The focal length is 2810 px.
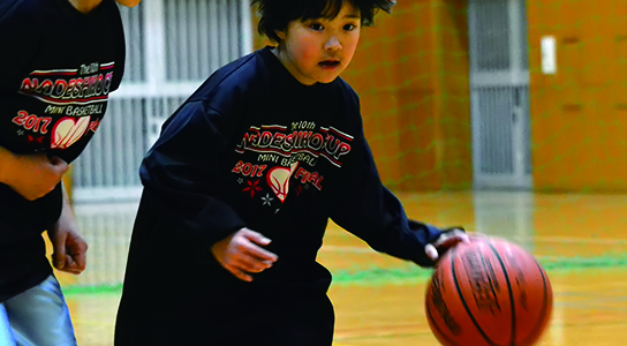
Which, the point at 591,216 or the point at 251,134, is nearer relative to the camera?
the point at 251,134

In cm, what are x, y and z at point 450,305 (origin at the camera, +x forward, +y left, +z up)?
(566, -28, -27)

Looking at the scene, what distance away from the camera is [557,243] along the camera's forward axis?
728 inches

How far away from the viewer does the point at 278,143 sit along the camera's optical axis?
5401 millimetres

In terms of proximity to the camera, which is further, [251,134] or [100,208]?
[100,208]

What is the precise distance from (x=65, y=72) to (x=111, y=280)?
35.2ft

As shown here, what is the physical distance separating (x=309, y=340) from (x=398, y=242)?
1.15 feet

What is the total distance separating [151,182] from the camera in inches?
205

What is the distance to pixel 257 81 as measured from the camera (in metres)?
5.38

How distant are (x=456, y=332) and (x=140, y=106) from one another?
25686 mm

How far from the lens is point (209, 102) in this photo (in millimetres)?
5317

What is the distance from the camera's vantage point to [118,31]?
5.03 metres

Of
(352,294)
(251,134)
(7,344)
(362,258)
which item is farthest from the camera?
(362,258)

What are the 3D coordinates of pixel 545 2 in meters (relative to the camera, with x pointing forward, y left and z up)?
(29.98, -2.48, 1.82)

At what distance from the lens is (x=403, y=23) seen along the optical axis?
32648mm

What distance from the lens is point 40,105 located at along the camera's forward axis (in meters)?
4.76

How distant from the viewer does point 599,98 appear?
95.3 feet

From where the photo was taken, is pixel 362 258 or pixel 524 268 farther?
pixel 362 258

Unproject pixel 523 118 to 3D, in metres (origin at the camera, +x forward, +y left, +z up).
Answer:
(31.07, -2.33, 0.61)

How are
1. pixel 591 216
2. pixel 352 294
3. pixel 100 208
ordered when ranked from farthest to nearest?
1. pixel 100 208
2. pixel 591 216
3. pixel 352 294

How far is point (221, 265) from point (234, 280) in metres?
0.17

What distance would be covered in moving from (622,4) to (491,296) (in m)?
23.3

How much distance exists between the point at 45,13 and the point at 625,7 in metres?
24.3
